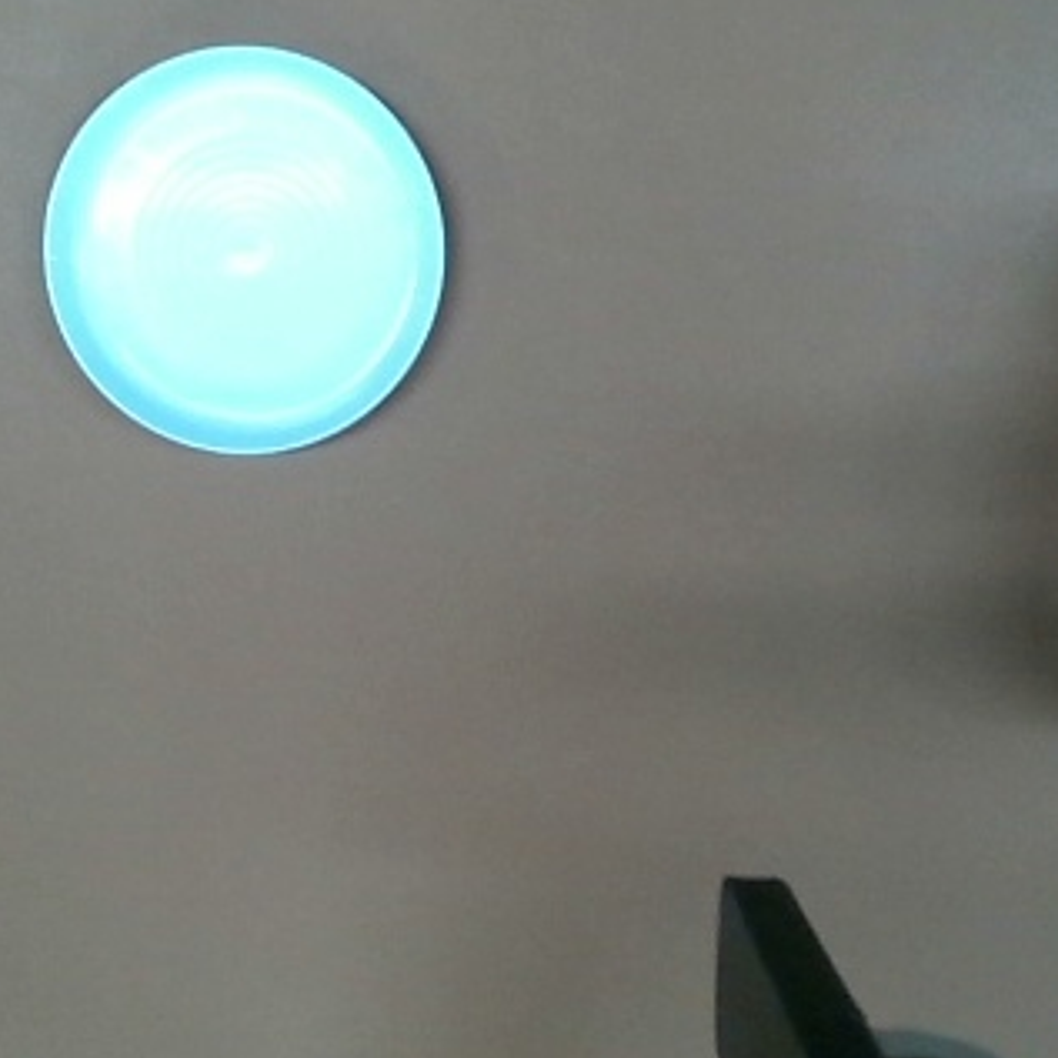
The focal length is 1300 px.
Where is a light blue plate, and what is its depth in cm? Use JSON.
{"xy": [241, 221], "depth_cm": 59.7}
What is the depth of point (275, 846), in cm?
65.1
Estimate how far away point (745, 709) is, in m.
0.630
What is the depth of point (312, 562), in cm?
62.9
